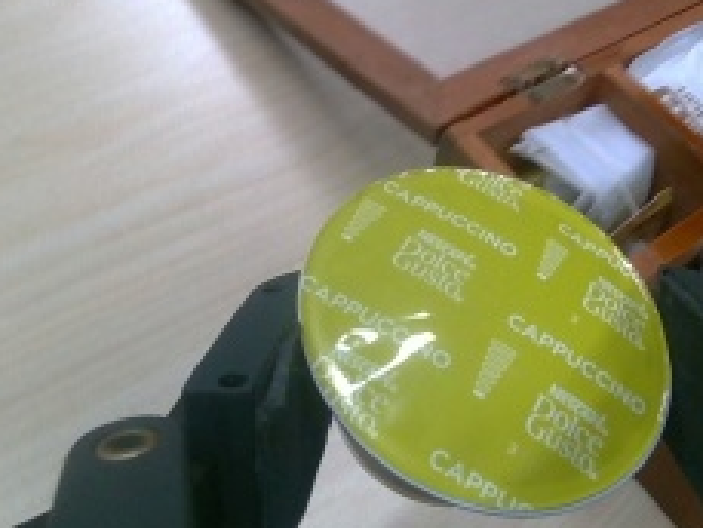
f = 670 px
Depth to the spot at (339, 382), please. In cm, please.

8 centimetres

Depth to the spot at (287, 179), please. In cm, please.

24 centimetres

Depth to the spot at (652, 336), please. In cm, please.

9 centimetres

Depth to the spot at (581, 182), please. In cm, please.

19 centimetres

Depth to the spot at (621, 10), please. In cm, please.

23 centimetres

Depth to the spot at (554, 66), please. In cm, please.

21 centimetres

